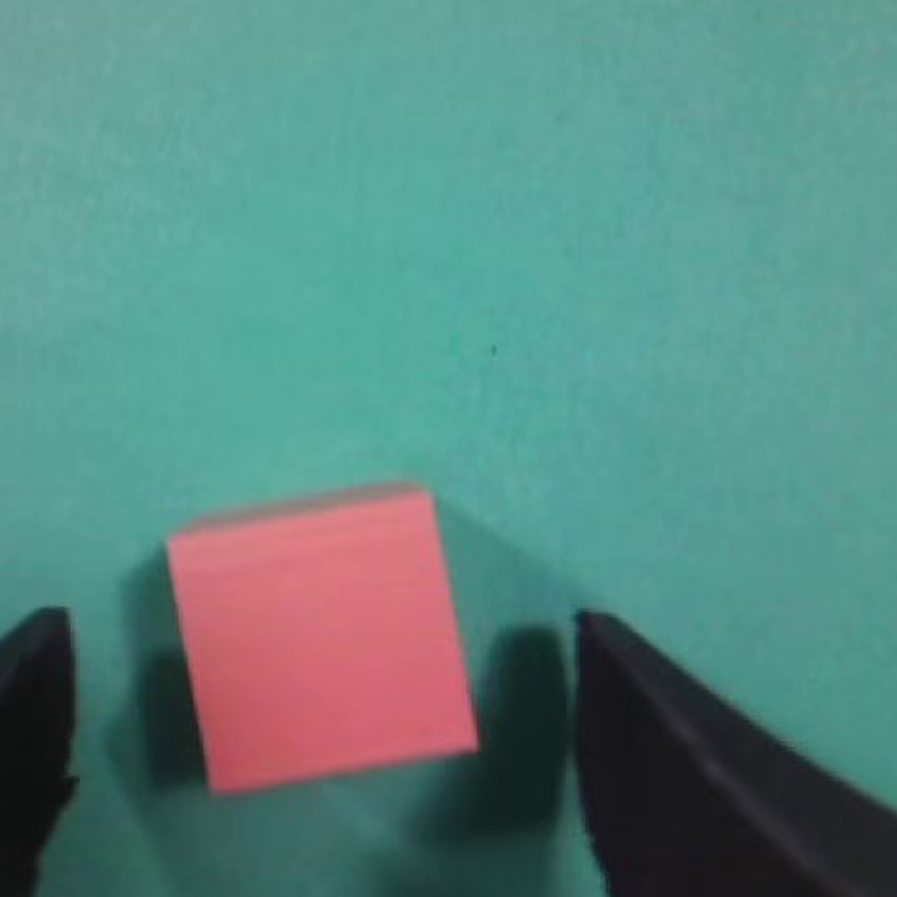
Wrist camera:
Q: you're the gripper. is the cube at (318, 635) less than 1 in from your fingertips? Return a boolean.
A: true
